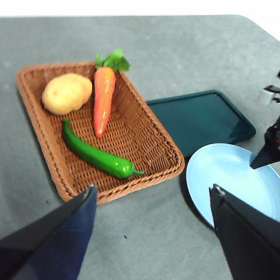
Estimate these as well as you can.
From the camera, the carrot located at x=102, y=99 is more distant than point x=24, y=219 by 11.5 cm.
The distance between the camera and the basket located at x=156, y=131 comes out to 45.1 cm.
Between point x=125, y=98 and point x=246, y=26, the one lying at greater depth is point x=246, y=26.
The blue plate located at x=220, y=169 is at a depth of 50.1 cm.
